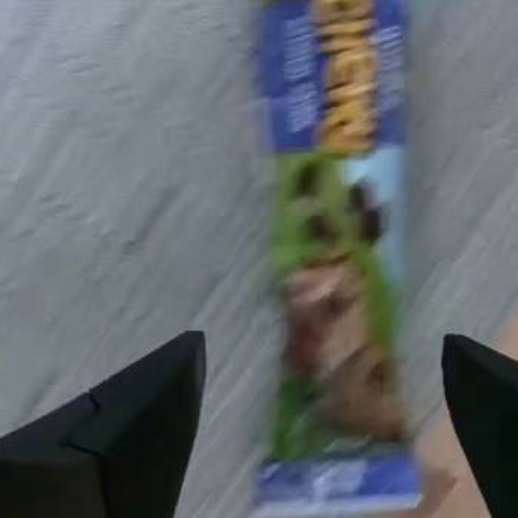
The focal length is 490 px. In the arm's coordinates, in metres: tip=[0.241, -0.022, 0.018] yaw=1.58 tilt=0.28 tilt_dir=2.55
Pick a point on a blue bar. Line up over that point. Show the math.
Blue bar: pixel (337, 255)
Where the gripper would land: (331, 358)
Gap right in the image ≈ 0.001 m
Gap up in the image ≈ 0.024 m
Image right, in the arm's axes = (cos(yaw), sin(yaw)) = (cos(1.58), sin(1.58)) = (-0.009, 1.000)
Image up, in the arm's axes = (-sin(yaw), cos(yaw)) = (-1.000, -0.009)
Move = gap right × image right + gap up × image up = 0.001 × (-0.009, 1.000) + 0.024 × (-1.000, -0.009) = (-0.024, 0.001) m
New position = tip + move = (0.241, -0.022) + (-0.024, 0.001) = (0.217, -0.021) m
Length of the move = √((-0.024)² + 0.001²) = 0.024 m
Already lined up (within 0.02 m)? 0.024 ≥ 0.02, so no
